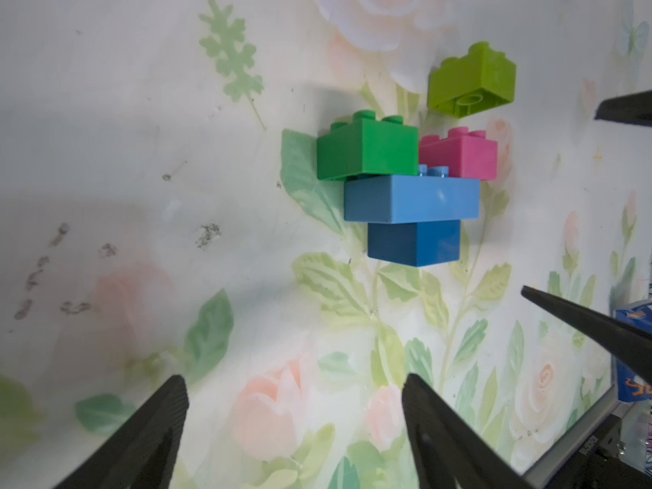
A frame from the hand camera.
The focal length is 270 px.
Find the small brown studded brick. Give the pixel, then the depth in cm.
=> can't see any small brown studded brick
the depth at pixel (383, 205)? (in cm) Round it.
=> 12 cm
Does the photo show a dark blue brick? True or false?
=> true
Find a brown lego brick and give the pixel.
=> no brown lego brick in view
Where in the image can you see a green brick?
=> (368, 151)
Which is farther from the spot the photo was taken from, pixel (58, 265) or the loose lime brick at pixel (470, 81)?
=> the loose lime brick at pixel (470, 81)
